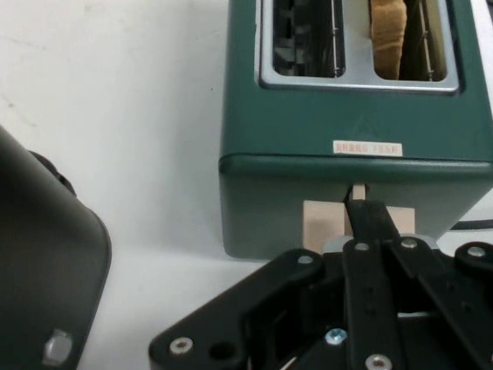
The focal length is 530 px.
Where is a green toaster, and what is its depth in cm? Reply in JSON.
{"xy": [317, 126], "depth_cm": 23.0}
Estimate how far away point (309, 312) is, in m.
0.14
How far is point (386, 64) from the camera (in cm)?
26.4
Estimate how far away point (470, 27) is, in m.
0.26
